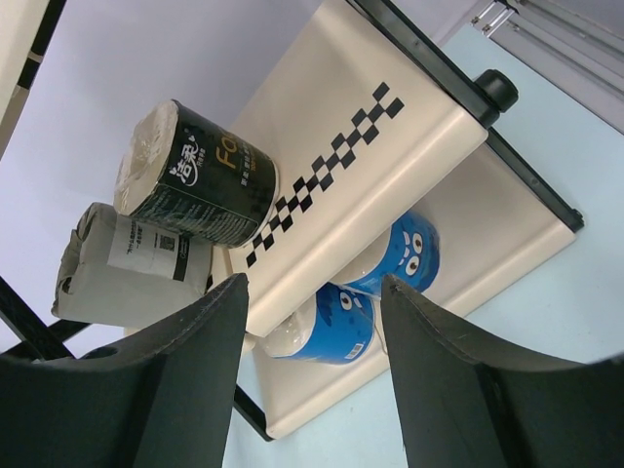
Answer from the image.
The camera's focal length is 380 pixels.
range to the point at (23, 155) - 0.576 m
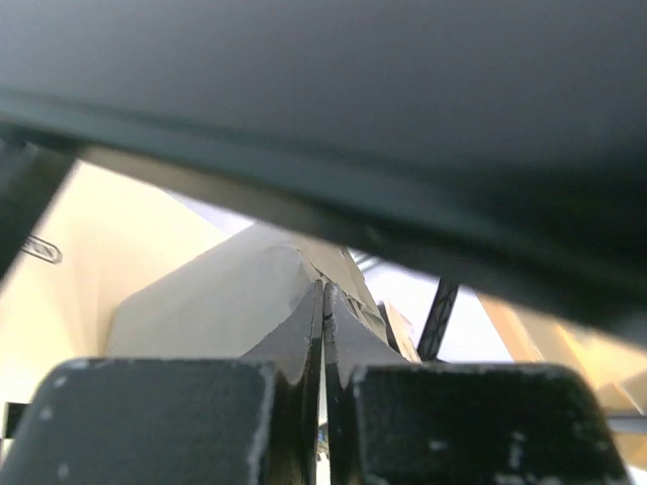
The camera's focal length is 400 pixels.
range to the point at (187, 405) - 0.032 m
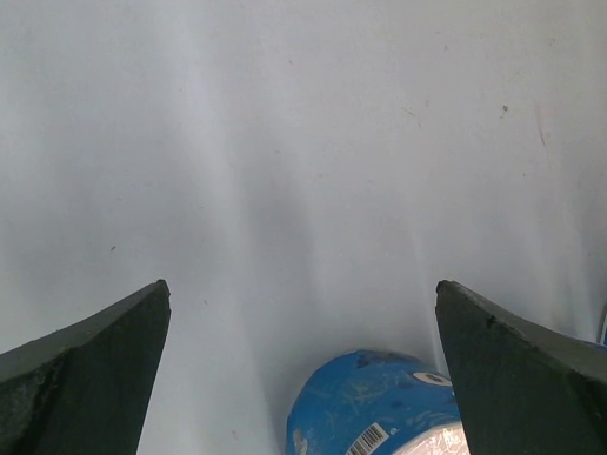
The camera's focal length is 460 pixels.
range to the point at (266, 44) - 0.257 m
